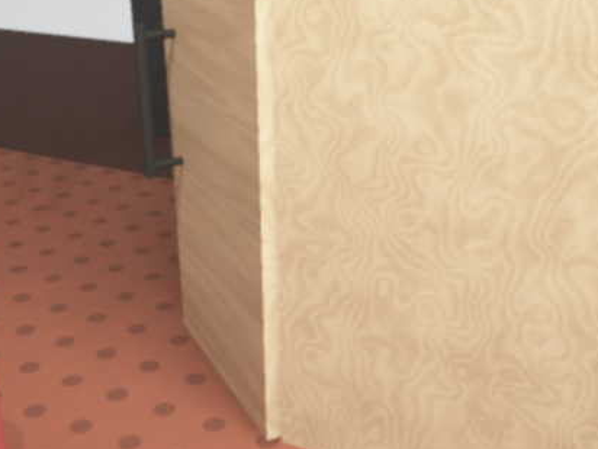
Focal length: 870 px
range to pixel (470,234) - 56.4cm
pixel (444,163) to pixel (534,38) straight line - 9.7cm
nearer to lens (pixel (344,51) / pixel (192,208)) - pixel (344,51)
pixel (396,73) camera range - 54.7cm
depth of pixel (444,163) - 55.4cm
